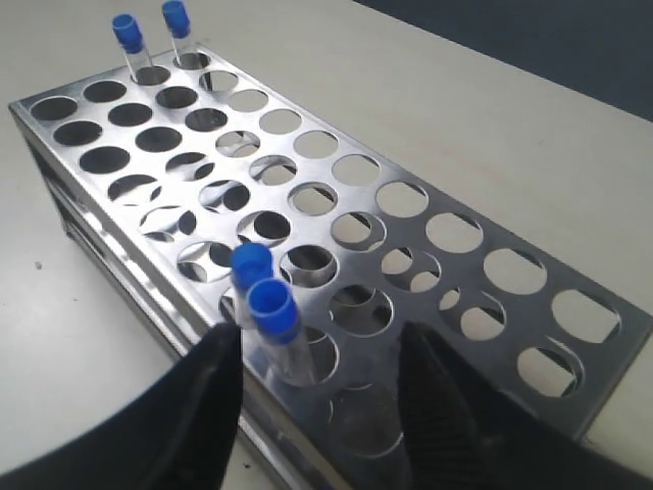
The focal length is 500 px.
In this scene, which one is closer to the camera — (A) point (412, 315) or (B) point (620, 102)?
(A) point (412, 315)

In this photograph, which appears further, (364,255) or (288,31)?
(288,31)

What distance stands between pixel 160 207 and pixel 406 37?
1.370 ft

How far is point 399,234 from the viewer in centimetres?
19.2

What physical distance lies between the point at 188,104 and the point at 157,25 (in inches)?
12.66

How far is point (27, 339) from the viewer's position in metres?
0.252

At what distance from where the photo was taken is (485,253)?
0.602 ft

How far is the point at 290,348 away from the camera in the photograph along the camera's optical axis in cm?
13.6

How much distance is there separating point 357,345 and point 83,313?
0.574 ft

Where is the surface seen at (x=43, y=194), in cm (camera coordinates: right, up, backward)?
(-18.4, 1.9, -33.2)

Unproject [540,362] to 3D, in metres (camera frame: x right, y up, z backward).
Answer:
(0.108, -0.070, -0.254)

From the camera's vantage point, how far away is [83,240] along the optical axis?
0.952 feet

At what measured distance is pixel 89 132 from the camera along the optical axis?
9.61 inches

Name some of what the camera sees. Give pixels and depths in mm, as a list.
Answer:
- blue-capped tubes (273, 309): 128 mm

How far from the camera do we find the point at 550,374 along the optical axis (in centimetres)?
24.9

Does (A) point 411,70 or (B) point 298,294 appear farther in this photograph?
(A) point 411,70

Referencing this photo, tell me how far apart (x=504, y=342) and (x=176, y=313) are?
0.401 ft

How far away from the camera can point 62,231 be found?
1.008 feet
